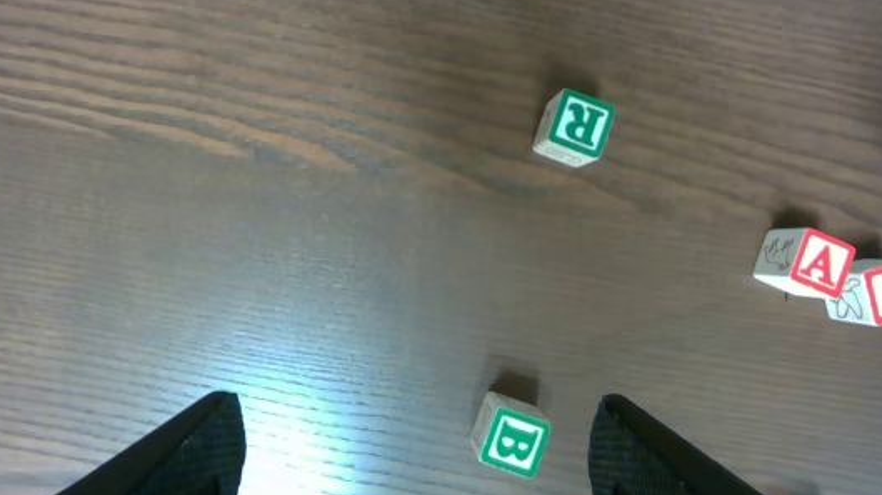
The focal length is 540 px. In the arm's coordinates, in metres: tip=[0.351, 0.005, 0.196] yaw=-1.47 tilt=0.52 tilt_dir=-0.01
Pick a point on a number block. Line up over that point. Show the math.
Number block: pixel (802, 259)
Going straight down, the gripper lands at: (386, 312)
Error right in the image: about 0.218 m
Error up in the image: about 0.030 m
Image right, in the arm's axes = (cos(yaw), sin(yaw)) = (cos(-1.47), sin(-1.47)) = (0.101, -0.995)
Image up, in the arm's axes = (-sin(yaw), cos(yaw)) = (0.995, 0.101)
Move = error right * image right + error up * image up = 0.218 * (0.101, -0.995) + 0.030 * (0.995, 0.101) = (0.052, -0.214) m
Goal = tip + move = (0.351, 0.005) + (0.052, -0.214) = (0.403, -0.209) m
Distance to move = sqrt(0.052^2 + (-0.214)^2) = 0.220 m
Lined up already (within 0.02 m)? 0.220 >= 0.02, so no
